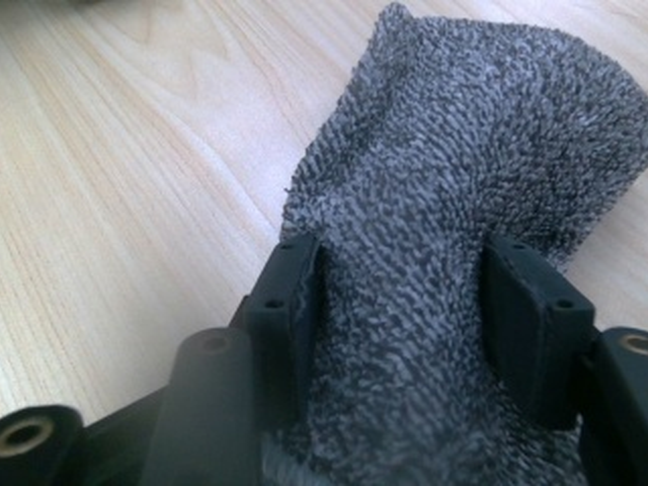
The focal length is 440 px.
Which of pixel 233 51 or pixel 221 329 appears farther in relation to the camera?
pixel 233 51

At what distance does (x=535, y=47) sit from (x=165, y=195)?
0.123 meters

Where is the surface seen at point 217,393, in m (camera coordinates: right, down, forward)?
(-0.014, 0.020, 0.058)

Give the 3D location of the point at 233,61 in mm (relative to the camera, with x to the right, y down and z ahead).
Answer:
(-36, -74, 182)

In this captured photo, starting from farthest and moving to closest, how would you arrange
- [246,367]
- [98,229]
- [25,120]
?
[25,120] > [98,229] > [246,367]

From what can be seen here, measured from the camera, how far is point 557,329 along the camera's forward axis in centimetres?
6.6

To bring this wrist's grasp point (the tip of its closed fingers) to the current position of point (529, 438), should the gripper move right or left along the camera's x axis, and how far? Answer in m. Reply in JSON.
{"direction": "right", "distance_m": 0.021}

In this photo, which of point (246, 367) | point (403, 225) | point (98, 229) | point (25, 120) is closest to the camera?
point (246, 367)

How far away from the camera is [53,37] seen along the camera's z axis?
19.8cm

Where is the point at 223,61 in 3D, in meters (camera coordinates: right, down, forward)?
(-0.040, -0.074, 0.183)

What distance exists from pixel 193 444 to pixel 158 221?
0.374ft

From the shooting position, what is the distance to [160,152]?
16.6 centimetres

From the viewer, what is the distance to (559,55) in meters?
0.100

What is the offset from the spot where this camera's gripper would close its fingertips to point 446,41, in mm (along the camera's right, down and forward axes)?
(15, -60, 3)

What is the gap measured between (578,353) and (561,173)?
1.94 inches

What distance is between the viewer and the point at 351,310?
89 mm

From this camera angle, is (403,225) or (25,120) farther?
(25,120)

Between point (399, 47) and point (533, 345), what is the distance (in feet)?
0.284

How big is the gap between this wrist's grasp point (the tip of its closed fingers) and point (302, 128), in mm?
76

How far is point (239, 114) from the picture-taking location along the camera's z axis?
0.170 m

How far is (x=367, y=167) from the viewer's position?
0.332 feet

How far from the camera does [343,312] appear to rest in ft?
0.294

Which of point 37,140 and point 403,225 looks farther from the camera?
point 37,140

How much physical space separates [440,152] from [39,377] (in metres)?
0.129

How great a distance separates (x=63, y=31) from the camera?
20.0 cm

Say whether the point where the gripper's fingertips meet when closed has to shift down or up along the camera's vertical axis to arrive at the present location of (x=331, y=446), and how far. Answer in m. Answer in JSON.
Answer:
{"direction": "down", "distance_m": 0.030}
